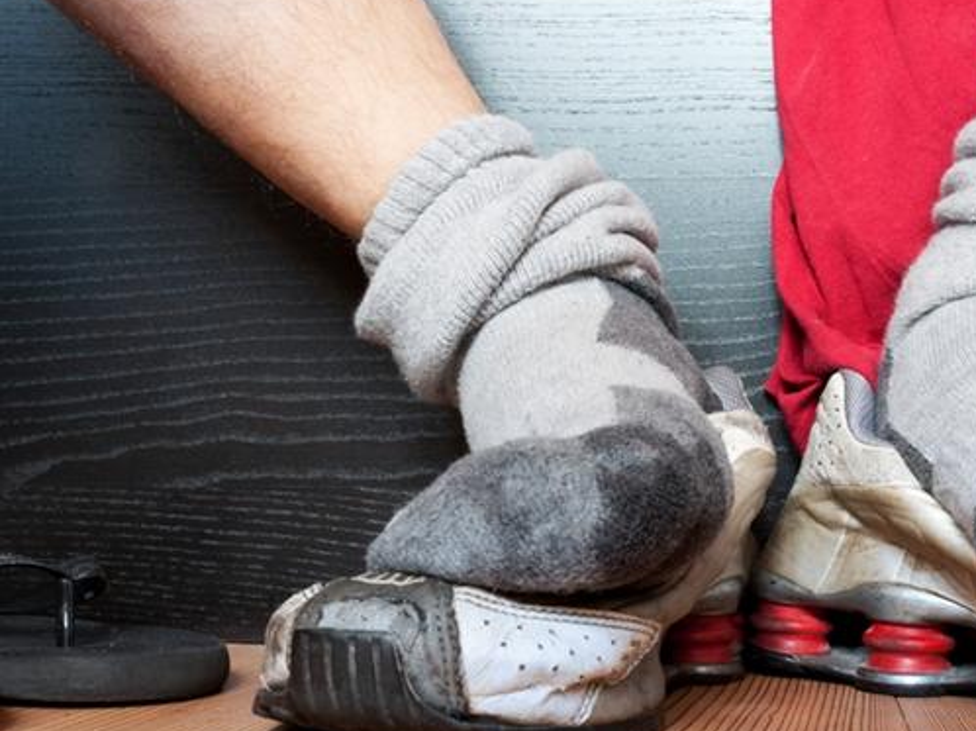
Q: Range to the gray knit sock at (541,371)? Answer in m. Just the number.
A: 0.84
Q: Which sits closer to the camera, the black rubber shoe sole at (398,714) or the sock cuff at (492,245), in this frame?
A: black rubber shoe sole
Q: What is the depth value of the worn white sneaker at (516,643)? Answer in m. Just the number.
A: 0.75
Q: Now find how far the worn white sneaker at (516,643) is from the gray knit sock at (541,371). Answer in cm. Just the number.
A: 13
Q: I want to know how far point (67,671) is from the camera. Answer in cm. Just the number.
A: 89
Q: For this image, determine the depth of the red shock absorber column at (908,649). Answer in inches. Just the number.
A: 37
